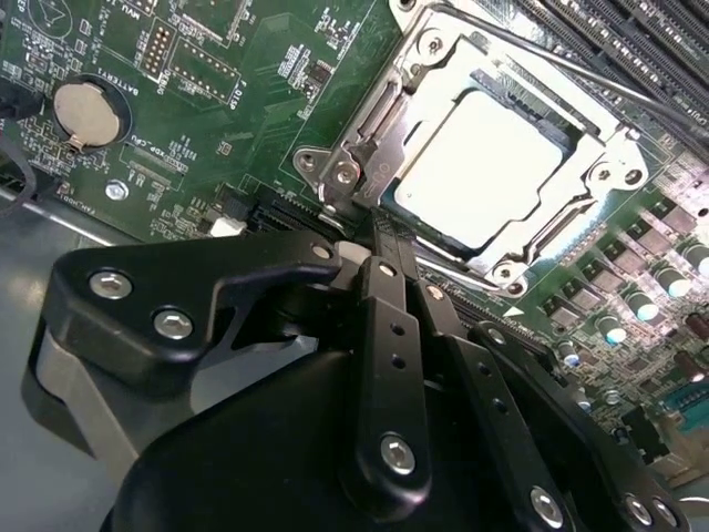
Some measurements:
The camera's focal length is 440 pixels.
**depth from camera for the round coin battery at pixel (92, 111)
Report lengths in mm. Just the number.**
135

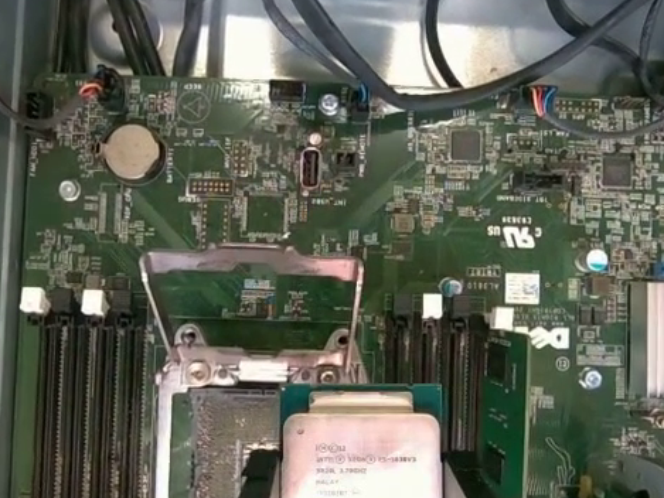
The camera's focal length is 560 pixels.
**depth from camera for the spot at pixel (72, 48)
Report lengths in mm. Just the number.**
222

